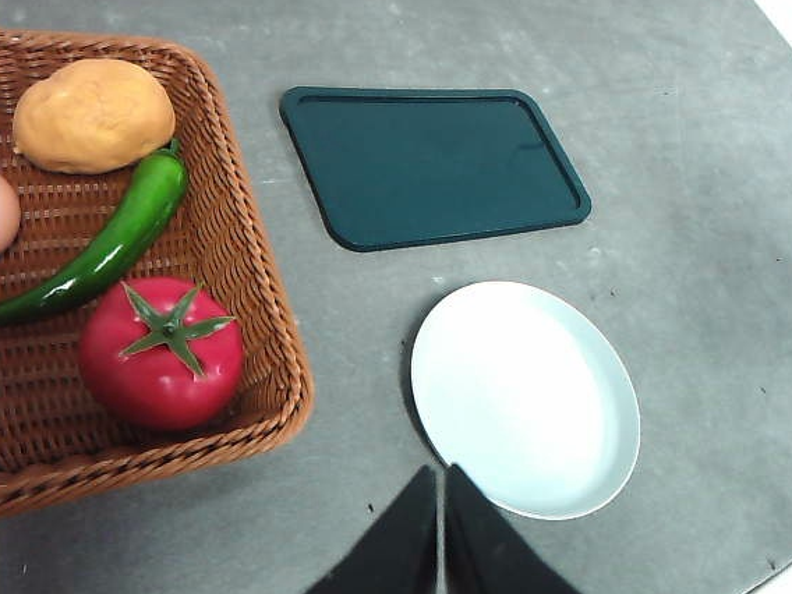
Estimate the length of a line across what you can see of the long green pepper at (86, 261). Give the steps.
True size ≈ 13.4 cm
Opposite edges: (22, 321), (185, 169)
Apparent size = √((185 - 22)² + (321 - 169)²) = 223 px
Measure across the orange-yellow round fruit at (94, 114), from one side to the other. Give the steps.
True size ≈ 6.8 cm
Opposite edges: (94, 59), (94, 173)
Apparent size = 173 - 59 = 114 px
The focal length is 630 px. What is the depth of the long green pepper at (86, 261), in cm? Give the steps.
Distance from the camera = focal length · true size / apparent size = 630 · 13.4 / 223 = 37.9 cm
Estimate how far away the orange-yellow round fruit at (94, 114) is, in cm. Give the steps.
Distance from the camera = focal length · true size / apparent size = 630 · 6.8 / 114 = 37.6 cm
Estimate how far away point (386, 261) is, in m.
0.49
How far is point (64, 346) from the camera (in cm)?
36.6
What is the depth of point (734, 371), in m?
0.59
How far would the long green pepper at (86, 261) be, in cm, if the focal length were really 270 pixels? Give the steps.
Distance from the camera = focal length · true size / apparent size = 270 · 13.4 / 223 = 16.2 cm
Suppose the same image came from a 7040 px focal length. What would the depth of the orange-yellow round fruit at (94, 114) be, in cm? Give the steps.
Distance from the camera = focal length · true size / apparent size = 7040 · 6.8 / 114 = 419.9 cm
